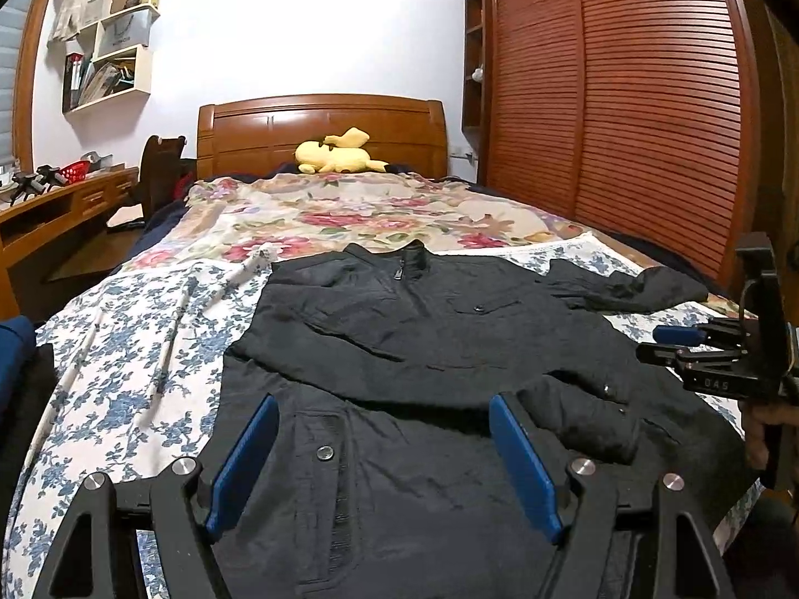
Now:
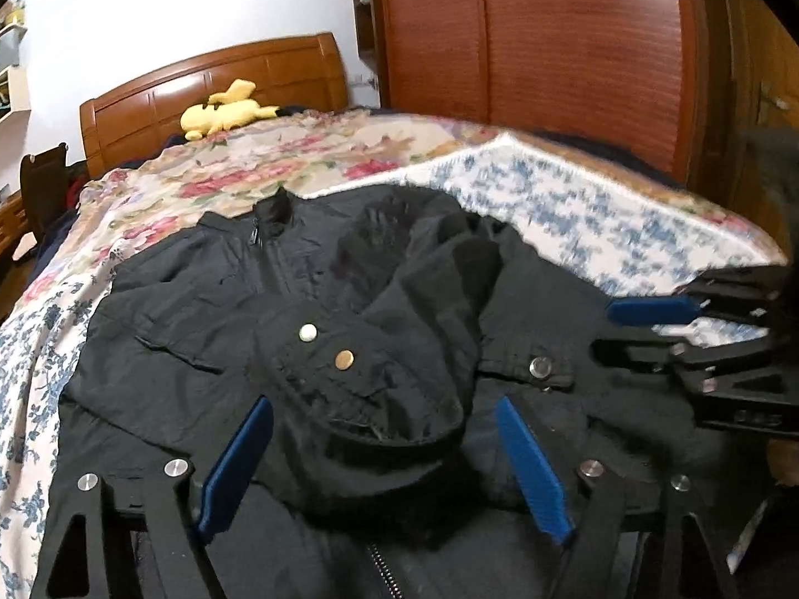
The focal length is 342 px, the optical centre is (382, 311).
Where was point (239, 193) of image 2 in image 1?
[366, 234]
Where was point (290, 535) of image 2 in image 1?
[469, 455]
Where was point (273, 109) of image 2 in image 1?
[382, 164]
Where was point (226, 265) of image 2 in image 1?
[383, 290]
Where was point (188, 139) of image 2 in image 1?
[301, 170]
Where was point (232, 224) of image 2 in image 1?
[376, 259]
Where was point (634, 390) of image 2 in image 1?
[663, 410]
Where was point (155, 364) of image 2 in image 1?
[335, 345]
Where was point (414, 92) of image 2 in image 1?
[510, 175]
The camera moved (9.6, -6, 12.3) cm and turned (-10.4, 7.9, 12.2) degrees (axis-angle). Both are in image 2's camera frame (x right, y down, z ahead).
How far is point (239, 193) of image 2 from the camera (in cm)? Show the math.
Same point in image 1: (366, 234)
Lens distortion: too large to triangulate
Depth ≈ 65.1 cm
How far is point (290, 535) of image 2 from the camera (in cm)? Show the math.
Same point in image 1: (469, 455)
Lens distortion: too large to triangulate
Depth ≈ 14.0 cm
